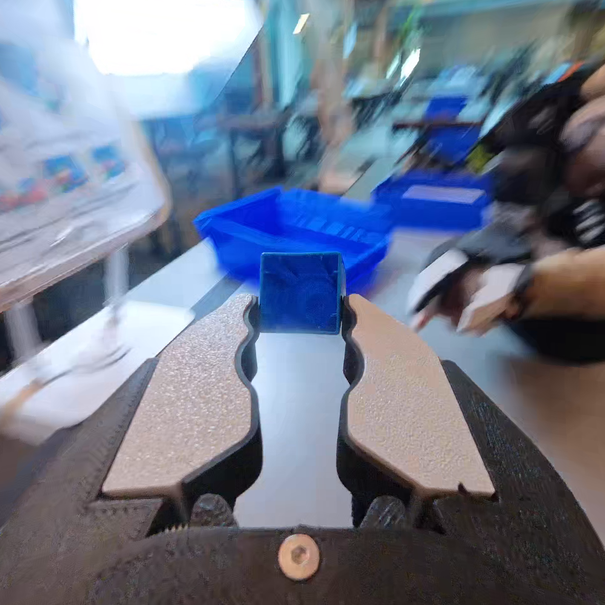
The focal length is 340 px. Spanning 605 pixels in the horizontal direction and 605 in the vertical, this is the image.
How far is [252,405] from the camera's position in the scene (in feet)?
0.256

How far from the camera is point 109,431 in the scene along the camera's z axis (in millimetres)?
71

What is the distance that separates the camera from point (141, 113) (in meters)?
0.675

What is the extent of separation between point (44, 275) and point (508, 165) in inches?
17.59

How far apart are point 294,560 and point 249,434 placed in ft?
0.085

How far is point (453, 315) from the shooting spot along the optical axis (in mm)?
402

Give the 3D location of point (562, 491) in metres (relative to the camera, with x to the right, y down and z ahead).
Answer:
(0.048, 0.035, 0.061)

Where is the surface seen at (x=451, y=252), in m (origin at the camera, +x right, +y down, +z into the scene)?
(0.162, -0.053, 0.377)

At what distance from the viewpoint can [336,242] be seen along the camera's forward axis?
70.5 centimetres

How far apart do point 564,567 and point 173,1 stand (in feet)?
2.297

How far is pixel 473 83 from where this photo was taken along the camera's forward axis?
173.01 inches

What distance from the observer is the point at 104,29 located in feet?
1.777

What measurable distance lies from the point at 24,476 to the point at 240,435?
0.383 m

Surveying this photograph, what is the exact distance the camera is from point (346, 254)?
0.696m

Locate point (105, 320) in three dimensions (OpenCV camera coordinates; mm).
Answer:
(-312, 31, 541)

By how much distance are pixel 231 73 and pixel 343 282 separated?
65.4cm

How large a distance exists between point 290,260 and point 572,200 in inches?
35.28

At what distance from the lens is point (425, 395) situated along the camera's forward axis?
82 mm
